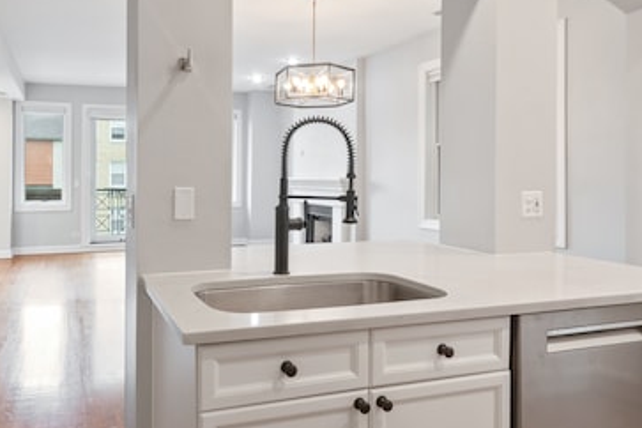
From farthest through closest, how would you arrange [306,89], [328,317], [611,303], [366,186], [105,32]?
[366,186], [105,32], [306,89], [611,303], [328,317]

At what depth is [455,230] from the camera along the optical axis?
2.87m

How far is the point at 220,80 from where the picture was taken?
2.13 metres

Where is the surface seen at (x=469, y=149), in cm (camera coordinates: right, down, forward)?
(66, -29, 277)

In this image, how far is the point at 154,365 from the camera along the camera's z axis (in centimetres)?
195

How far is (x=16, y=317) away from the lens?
529cm

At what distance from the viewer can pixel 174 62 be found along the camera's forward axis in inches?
81.8

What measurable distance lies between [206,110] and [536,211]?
1.51 m

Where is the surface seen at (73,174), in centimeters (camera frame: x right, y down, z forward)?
(-396, -64, 956)

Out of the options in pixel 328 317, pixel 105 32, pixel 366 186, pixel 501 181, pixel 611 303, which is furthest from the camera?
pixel 366 186

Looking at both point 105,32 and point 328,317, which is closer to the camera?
point 328,317

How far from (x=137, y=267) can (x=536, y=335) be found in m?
1.28

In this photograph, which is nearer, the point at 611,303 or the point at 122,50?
the point at 611,303

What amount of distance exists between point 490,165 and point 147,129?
1.45 m

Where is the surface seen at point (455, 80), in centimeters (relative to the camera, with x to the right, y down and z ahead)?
(62, -62, 288)

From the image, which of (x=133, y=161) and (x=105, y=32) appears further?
(x=105, y=32)

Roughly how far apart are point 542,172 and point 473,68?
55cm

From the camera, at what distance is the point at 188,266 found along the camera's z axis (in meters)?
2.10

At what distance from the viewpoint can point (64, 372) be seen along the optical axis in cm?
386

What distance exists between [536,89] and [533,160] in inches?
12.1

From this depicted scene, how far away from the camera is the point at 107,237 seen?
33.3ft

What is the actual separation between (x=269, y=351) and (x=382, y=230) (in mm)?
5668

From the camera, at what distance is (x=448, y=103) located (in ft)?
9.58
